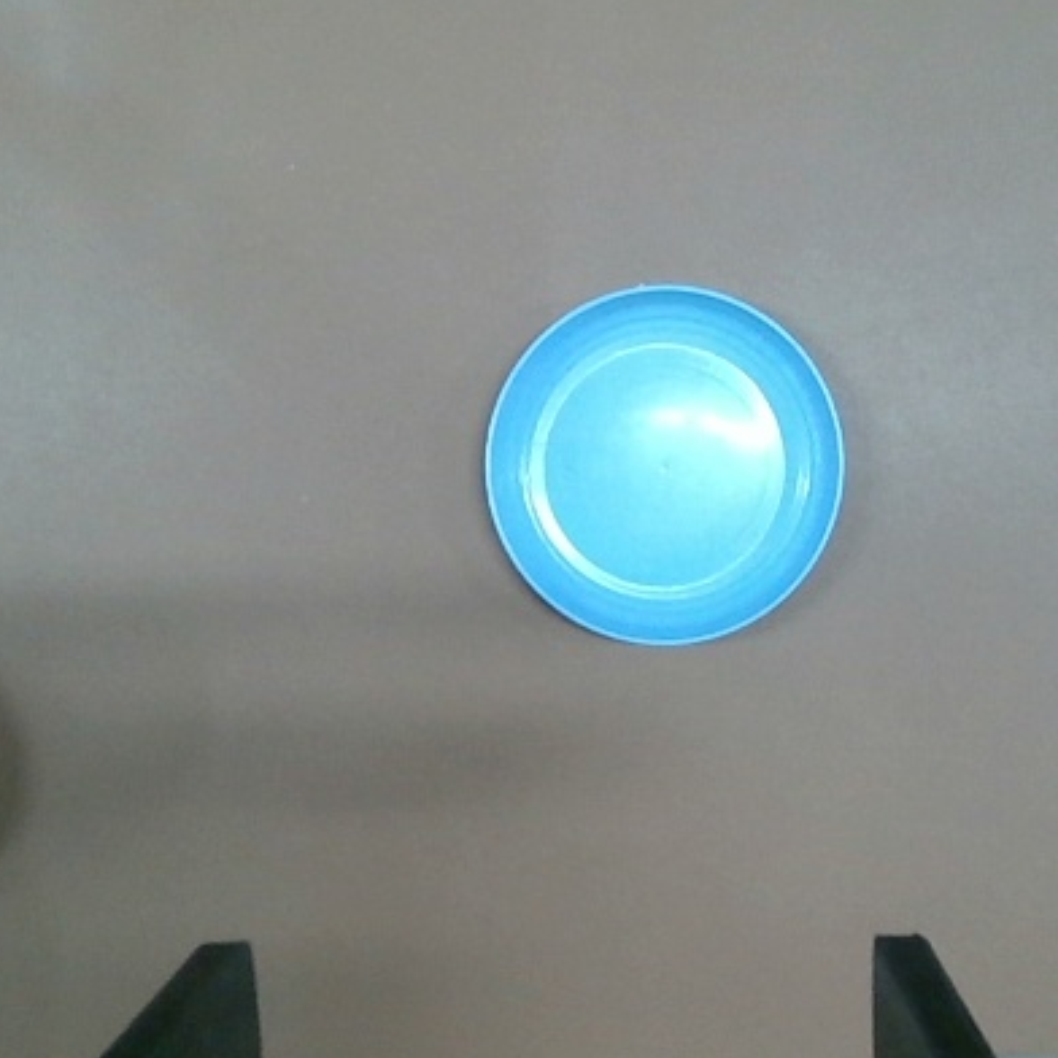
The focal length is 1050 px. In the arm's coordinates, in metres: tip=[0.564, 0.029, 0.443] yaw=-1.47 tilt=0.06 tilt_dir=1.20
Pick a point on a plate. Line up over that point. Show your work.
Plate: pixel (667, 443)
Where the gripper would land: (652, 615)
Offset right in the picture ≈ 0.010 m
Offset up in the picture ≈ 0.096 m
Picture right, in the arm's axes = (cos(yaw), sin(yaw)) = (cos(-1.47), sin(-1.47)) = (0.101, -0.995)
Picture up, in the arm's axes = (-sin(yaw), cos(yaw)) = (0.995, 0.101)
Move = offset right · picture right + offset up · picture up = 0.010 · (0.101, -0.995) + 0.096 · (0.995, 0.101) = (0.097, 0.000) m
New position = tip + move = (0.564, 0.029) + (0.097, 0.000) = (0.661, 0.029) m
Length of the move = √(0.097² + 0.000²) = 0.097 m
Lined up before the move (within 0.02 m)? 0.097 ≥ 0.02, so no
